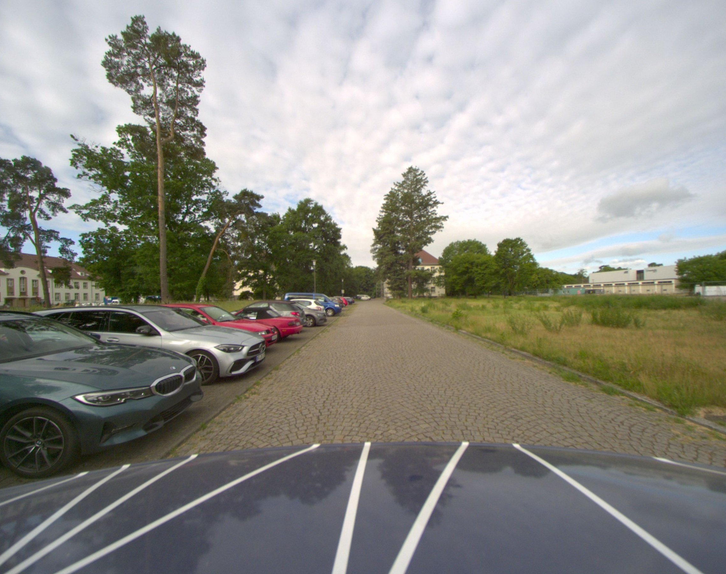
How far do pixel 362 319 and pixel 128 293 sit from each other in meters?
65.1

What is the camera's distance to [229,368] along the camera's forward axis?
5275mm

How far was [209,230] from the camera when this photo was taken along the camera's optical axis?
5252 cm

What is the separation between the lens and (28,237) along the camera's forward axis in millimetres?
41681

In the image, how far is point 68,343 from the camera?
402 cm

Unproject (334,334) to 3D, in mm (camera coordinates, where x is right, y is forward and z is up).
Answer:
(-1225, 12825, -2133)

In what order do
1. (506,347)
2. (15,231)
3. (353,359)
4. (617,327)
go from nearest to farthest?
(353,359), (506,347), (617,327), (15,231)

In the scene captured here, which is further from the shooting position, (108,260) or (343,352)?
(108,260)

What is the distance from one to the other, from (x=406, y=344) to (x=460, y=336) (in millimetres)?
3185

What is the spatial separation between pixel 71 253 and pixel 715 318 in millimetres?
67073

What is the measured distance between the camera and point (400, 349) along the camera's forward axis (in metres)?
8.45

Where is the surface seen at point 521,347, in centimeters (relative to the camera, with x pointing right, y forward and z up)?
(434, 769, -166)

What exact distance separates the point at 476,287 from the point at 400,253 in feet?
63.1

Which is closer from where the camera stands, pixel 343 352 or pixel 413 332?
pixel 343 352

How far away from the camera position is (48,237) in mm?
43459

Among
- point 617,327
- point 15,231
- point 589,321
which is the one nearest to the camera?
point 617,327

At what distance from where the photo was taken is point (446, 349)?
8309mm

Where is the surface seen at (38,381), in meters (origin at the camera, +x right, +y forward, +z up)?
(-3.20, 2.90, -0.94)

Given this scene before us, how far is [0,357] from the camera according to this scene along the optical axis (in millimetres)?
3964

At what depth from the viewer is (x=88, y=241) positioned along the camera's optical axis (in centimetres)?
6044

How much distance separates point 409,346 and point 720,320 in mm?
13069

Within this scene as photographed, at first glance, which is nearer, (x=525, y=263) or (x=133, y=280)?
(x=525, y=263)

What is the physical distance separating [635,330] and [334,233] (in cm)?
6978
